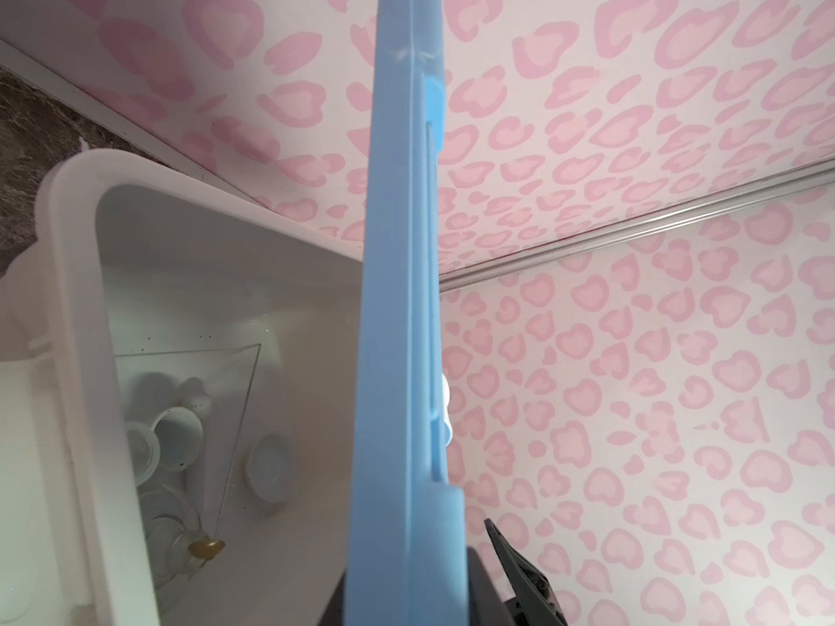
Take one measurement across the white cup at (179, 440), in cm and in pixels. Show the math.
True size ≈ 4.5 cm
Endpoints: (174, 407), (184, 469)
Apparent size = √((184 − 174)² + (469 − 407)²) = 63 px
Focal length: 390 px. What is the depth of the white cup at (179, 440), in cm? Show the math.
Distance = focal length × true size ÷ apparent size = 390 × 4.5 ÷ 63 = 27.9 cm
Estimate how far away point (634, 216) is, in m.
0.759
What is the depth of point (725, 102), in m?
0.501
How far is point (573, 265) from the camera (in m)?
0.821
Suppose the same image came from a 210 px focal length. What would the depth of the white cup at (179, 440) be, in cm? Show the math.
Distance = focal length × true size ÷ apparent size = 210 × 4.5 ÷ 63 = 15.0 cm
